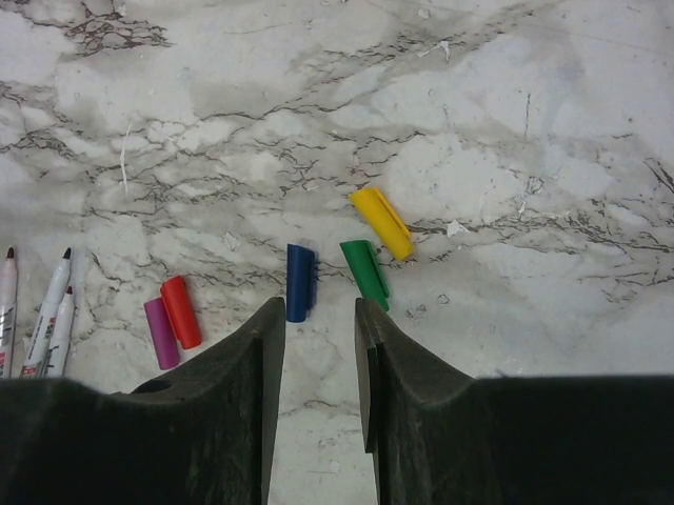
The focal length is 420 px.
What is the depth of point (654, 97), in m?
0.189
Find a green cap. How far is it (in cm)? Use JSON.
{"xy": [359, 251], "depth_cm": 21.1}
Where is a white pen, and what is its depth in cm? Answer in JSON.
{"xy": [38, 346], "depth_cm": 25.5}
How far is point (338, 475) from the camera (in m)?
0.234
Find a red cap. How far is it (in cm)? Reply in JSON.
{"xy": [174, 289], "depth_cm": 23.3}
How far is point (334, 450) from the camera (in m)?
0.233
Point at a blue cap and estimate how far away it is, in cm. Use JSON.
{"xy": [300, 279], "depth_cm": 21.8}
